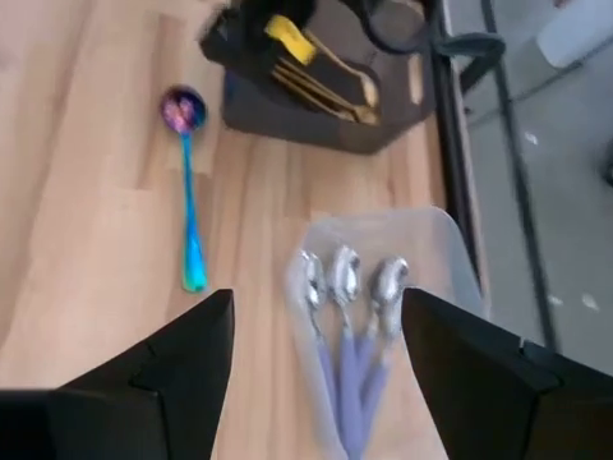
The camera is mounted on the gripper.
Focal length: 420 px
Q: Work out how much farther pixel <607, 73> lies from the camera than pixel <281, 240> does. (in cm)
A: Something like 188.4 centimeters.
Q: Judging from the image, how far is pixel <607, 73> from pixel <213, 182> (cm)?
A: It comes to 265.5 centimeters.
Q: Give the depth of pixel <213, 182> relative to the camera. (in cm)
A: Close to 37.8 centimeters.
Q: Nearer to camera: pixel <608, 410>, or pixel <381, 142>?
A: Pixel <608, 410> is in front.
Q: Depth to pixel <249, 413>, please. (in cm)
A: Its depth is about 32.3 centimeters.
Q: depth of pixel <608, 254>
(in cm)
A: 179.0 centimeters from the camera.
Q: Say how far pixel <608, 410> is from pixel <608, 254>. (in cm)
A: They're about 213.7 centimeters apart.
